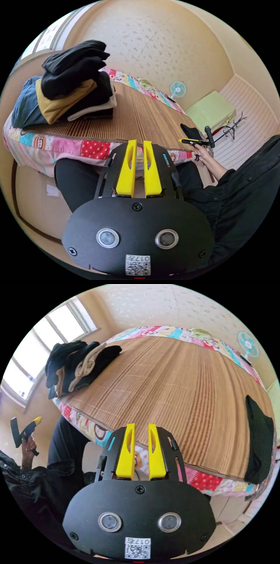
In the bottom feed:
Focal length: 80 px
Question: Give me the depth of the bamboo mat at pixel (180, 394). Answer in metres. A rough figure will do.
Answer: 0.22 metres

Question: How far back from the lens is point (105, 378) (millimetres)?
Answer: 322 millimetres

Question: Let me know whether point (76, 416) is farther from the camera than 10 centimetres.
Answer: yes

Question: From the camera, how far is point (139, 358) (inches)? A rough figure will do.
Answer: 13 inches

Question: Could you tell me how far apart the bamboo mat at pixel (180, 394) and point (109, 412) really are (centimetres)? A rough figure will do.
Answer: 23 centimetres

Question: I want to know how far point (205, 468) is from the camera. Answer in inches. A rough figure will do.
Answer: 6 inches

